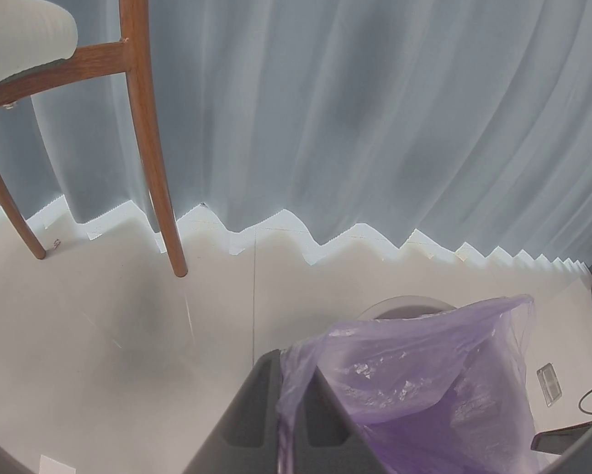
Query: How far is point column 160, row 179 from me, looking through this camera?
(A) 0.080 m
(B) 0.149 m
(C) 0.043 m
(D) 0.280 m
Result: (D) 0.280 m
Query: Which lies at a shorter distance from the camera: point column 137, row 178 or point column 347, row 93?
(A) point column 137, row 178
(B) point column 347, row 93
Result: (B) point column 347, row 93
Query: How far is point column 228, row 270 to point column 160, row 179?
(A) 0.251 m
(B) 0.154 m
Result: (A) 0.251 m
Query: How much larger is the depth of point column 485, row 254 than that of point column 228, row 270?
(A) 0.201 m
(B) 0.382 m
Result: (A) 0.201 m
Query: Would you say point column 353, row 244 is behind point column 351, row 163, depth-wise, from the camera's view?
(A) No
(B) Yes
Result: (B) Yes
